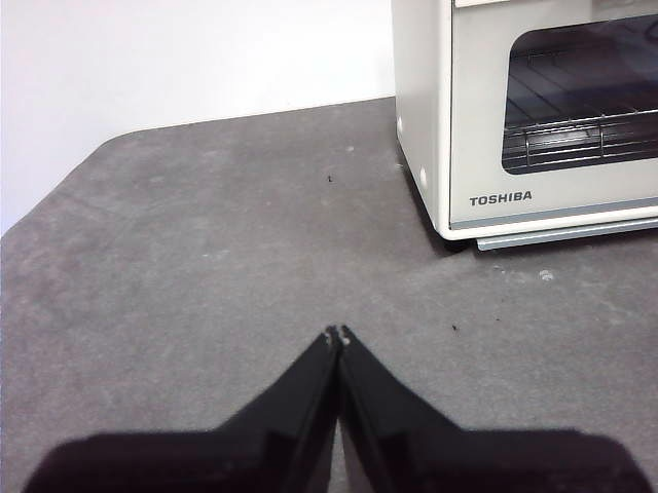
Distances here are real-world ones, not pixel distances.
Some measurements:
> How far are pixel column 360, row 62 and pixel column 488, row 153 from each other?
~45.5 cm
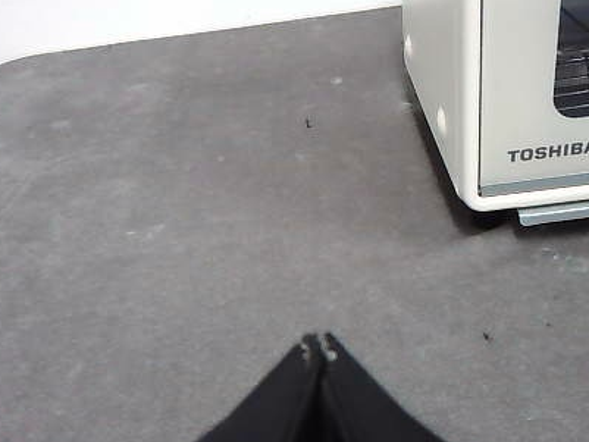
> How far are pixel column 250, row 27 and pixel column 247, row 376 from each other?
~51.6 cm
